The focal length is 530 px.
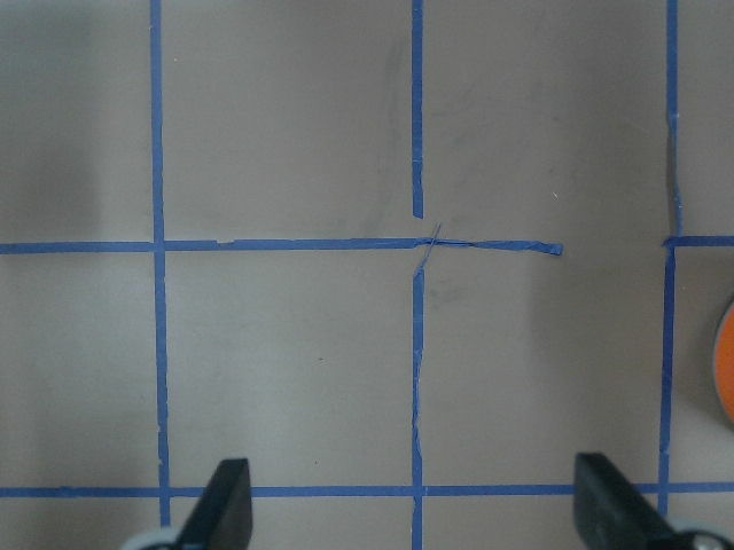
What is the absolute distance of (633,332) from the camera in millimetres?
504

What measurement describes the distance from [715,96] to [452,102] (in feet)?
0.802

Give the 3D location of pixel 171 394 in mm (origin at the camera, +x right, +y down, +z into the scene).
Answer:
(-188, 113, 509)

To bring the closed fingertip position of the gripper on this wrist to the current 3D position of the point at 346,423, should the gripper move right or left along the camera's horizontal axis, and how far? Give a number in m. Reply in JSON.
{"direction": "left", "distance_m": 0.033}

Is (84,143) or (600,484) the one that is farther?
(84,143)

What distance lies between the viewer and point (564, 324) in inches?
19.84

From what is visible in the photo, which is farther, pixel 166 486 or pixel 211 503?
pixel 166 486

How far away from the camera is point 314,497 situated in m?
0.513

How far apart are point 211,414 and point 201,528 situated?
1.384 feet

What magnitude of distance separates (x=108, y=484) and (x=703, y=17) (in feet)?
2.344

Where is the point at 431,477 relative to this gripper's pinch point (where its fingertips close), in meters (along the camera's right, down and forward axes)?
(0.049, 0.135, 0.351)

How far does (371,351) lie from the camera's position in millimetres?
506

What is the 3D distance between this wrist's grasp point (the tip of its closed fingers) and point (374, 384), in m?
0.350

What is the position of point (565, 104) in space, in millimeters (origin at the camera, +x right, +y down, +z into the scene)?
(183, -160, 493)

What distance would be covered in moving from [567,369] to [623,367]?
0.054m

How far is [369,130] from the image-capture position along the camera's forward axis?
19.49 inches

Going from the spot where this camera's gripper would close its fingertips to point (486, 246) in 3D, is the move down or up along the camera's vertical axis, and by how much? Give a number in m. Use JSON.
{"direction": "up", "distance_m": 0.086}

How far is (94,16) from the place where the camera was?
49.1cm

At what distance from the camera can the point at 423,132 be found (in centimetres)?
49.5

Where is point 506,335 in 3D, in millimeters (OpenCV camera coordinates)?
(131, 55, 505)

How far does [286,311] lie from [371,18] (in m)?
0.282

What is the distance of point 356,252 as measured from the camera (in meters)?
0.501

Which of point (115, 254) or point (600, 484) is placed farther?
point (115, 254)

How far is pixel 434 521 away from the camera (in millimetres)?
514

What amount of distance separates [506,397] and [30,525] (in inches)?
18.87
